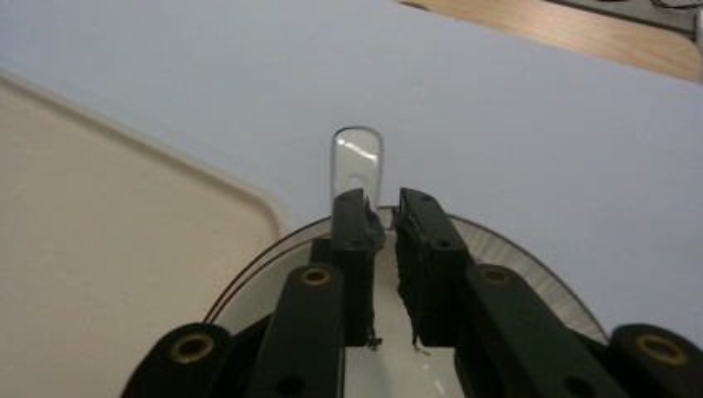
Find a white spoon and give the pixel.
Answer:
(357, 161)

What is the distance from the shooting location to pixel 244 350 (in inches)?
2.43

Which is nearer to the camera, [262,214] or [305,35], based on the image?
[262,214]

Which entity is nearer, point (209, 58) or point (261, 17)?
point (209, 58)

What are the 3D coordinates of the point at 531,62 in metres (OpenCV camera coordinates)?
(0.141, -0.107, 0.280)

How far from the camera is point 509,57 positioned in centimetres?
28.4

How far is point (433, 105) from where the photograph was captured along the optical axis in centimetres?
26.1

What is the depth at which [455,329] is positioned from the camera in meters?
0.078

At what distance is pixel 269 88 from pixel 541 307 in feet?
0.832

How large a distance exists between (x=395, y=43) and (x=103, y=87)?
9.18 inches

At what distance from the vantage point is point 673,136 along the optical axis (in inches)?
9.52

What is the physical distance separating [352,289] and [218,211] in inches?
6.30

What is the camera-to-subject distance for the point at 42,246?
20.7cm

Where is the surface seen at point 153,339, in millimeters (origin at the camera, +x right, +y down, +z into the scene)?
(-99, 71, 180)

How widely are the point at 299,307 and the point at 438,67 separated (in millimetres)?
262

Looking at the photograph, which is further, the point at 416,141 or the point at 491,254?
the point at 416,141

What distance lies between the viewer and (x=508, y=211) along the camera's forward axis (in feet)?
0.714

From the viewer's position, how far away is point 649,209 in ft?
0.710
